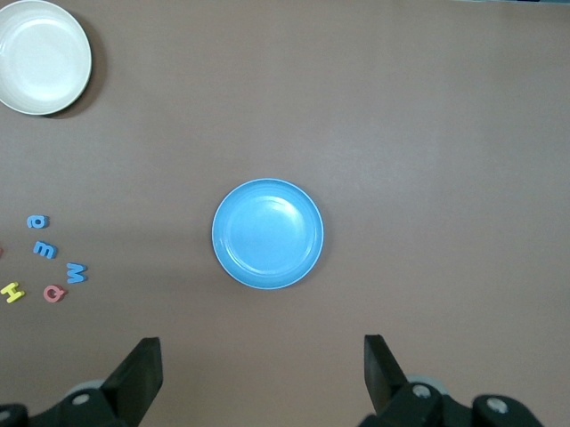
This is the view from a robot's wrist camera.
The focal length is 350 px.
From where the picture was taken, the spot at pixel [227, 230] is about 626 mm away.
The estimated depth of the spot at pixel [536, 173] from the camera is 615 mm.
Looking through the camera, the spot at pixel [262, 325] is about 646 mm away.
